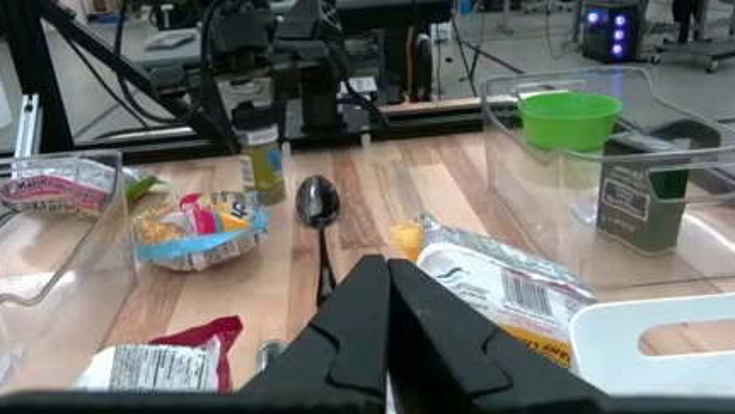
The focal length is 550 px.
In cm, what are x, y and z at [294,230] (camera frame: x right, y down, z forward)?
(-7.0, 2.3, 53.2)

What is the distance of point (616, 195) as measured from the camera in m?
0.39

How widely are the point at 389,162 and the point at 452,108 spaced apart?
199 mm

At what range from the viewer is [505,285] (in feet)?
1.06

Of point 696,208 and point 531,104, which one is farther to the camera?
point 531,104

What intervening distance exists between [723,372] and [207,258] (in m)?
0.33

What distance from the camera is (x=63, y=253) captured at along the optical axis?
1.704 ft

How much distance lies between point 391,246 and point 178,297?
0.602ft

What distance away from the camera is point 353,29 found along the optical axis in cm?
123.5

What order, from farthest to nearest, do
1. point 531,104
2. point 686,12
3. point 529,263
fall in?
point 686,12 → point 531,104 → point 529,263

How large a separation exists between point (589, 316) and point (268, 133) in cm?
38.4

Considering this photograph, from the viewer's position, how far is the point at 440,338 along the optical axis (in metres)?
0.07

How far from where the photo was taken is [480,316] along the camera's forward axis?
0.08m

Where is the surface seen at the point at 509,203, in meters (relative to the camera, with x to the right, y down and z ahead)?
(0.136, -0.004, 0.550)

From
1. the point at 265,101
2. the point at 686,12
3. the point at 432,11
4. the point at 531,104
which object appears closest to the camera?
the point at 265,101

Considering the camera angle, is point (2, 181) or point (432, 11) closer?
point (2, 181)

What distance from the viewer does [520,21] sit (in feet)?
16.40

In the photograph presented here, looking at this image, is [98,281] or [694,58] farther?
[694,58]

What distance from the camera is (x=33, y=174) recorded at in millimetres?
558

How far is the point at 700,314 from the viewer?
263mm

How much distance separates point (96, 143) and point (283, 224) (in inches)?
15.32

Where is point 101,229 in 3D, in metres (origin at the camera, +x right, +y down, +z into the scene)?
(-0.191, 0.016, 0.392)

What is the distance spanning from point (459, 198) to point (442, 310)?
50.2cm
